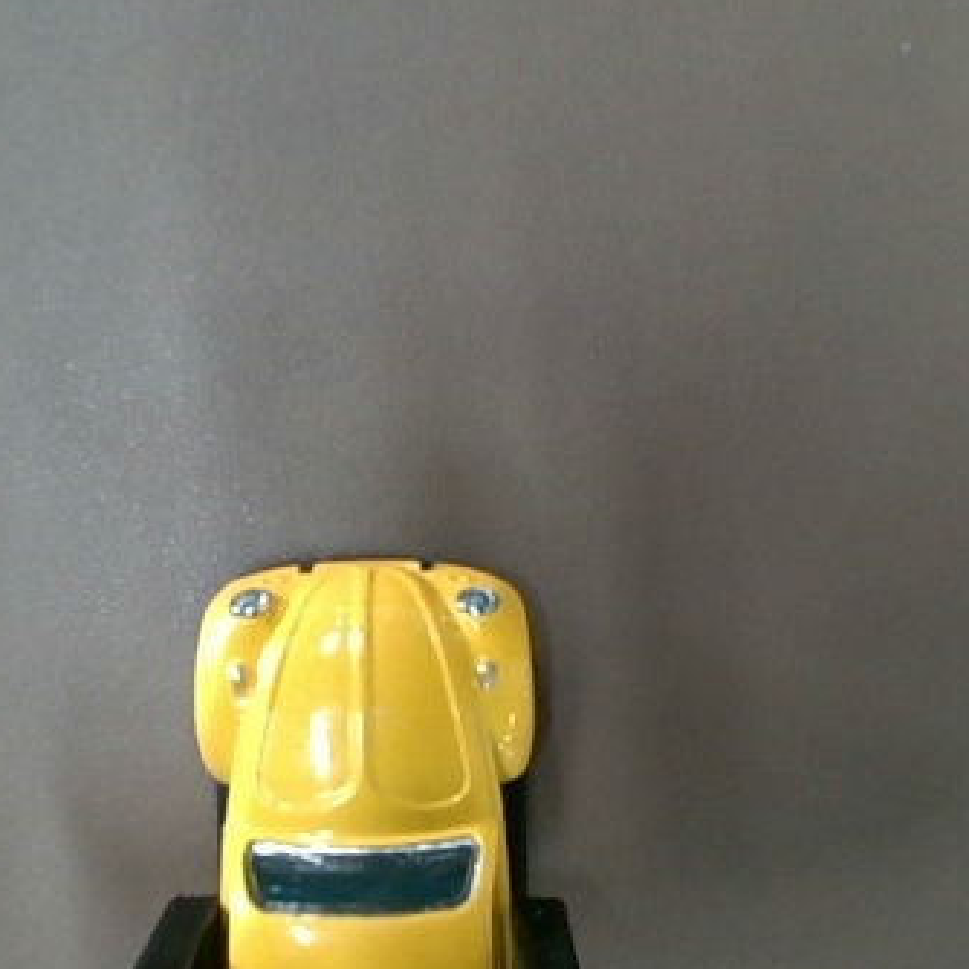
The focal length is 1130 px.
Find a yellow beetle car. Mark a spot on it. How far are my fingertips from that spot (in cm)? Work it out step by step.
Where the fingertips would meet: at (363, 957), depth ~ 16.4 cm
Yellow beetle car: at (363, 686), depth ~ 14.3 cm
Forward = object depth - fingertip depth = 14.3 - 16.4 = -2.1 cm
Right of the fingertips ~ 0.1 cm
Down from the fingertips ~ -4.3 cm
Total distance = sqrt(forward**2 + right**2 + down**2) = sqrt((-2.1)**2 + 0.1**2 + (-4.3)**2) = 4.8 cm
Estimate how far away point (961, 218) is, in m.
0.165
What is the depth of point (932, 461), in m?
0.167
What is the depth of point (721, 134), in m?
0.164
